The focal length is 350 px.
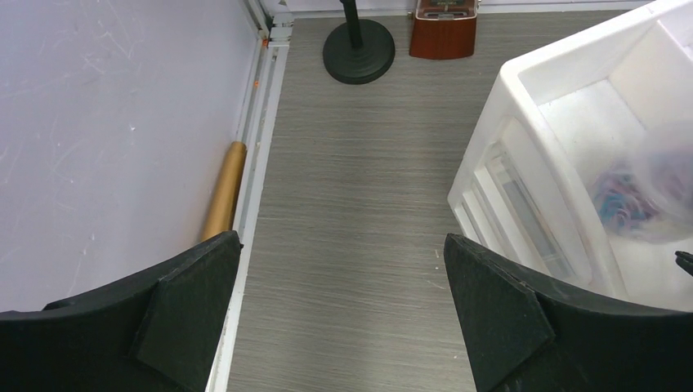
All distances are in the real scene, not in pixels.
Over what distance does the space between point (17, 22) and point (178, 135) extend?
195 millimetres

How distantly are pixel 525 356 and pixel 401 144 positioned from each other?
1.383 ft

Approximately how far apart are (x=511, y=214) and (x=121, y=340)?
0.283 meters

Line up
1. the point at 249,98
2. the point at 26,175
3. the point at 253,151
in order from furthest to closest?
1. the point at 249,98
2. the point at 253,151
3. the point at 26,175

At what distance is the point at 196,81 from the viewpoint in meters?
0.468

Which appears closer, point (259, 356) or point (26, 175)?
point (26, 175)

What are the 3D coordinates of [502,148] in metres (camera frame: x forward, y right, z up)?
(0.257, 0.114, 0.035)

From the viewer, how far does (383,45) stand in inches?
20.62

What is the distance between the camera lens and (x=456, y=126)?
0.483 m

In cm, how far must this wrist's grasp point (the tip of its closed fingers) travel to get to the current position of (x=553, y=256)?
17.6

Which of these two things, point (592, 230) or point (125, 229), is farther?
point (125, 229)

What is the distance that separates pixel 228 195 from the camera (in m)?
0.519

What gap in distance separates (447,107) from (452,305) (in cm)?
26.5

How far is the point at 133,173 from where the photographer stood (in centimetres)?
37.5

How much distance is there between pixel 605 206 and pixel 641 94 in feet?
0.263

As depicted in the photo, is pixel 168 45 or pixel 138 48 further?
pixel 168 45

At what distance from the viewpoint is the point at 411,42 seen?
0.508 metres

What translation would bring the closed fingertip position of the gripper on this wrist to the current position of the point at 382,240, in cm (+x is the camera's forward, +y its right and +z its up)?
(30.4, 4.9, -3.8)

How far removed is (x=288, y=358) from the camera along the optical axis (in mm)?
430

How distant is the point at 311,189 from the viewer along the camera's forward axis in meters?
0.489

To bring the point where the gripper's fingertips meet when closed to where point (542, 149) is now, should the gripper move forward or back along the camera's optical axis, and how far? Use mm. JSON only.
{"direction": "forward", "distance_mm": 44}

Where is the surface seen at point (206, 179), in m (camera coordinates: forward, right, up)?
(0.506, -0.201, 0.025)

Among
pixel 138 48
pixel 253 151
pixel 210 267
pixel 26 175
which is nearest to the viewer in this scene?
pixel 210 267

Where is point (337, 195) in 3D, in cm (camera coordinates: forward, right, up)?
(48.1, -1.2, 0.2)

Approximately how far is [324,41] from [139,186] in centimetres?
35.2

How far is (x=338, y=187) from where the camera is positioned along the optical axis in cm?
48.4

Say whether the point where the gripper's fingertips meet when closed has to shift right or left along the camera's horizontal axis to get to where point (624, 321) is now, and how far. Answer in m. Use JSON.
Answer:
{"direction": "right", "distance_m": 0.046}
